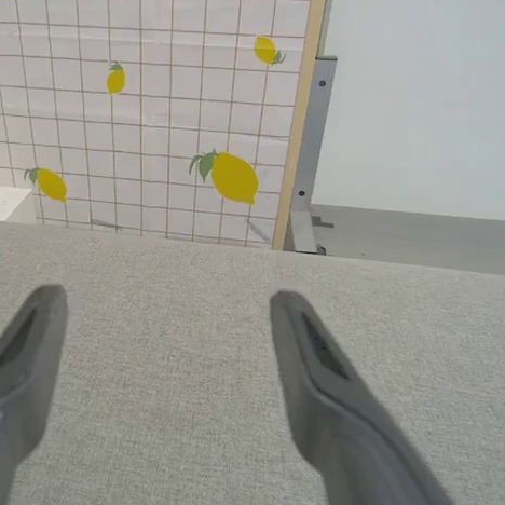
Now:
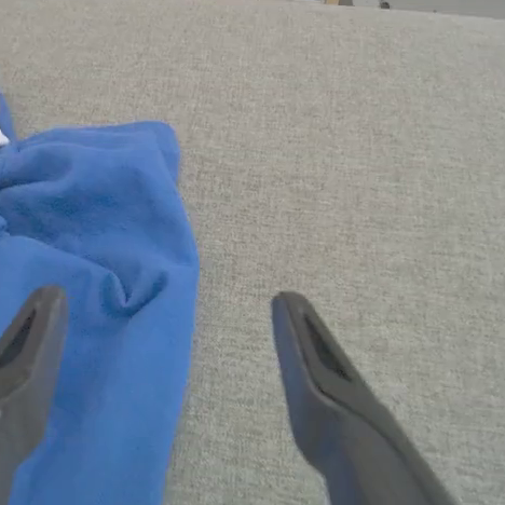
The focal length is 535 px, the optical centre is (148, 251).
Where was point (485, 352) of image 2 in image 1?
hidden
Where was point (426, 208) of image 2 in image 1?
hidden
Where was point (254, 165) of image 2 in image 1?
[207, 352]
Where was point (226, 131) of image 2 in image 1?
[188, 329]
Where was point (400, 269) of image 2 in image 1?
hidden
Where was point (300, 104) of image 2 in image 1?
[241, 313]
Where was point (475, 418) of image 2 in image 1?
out of view
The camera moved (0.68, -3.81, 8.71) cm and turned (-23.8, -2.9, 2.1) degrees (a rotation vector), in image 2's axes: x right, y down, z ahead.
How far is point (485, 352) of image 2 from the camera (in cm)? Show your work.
Same point in image 1: hidden, so can't triangulate
Depth ≈ 17.8 cm
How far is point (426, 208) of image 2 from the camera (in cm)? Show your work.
Same point in image 1: hidden, so can't triangulate
Depth ≈ 21.3 cm
